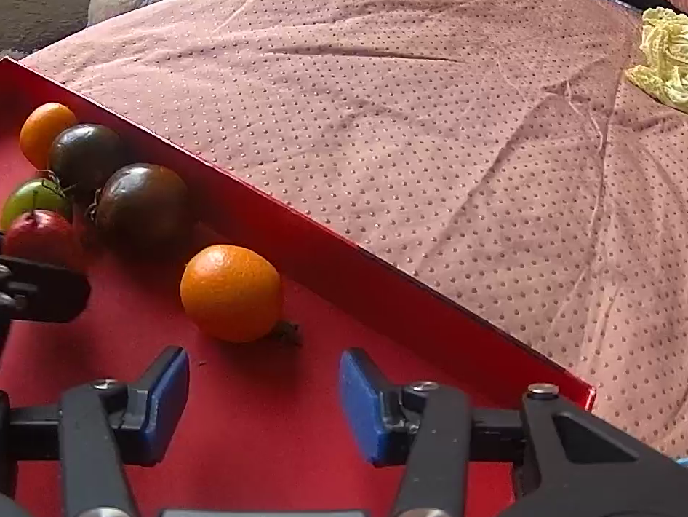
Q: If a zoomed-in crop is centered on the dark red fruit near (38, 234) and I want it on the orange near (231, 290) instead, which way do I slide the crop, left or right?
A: right
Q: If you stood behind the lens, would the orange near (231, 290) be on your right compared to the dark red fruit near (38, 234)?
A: yes
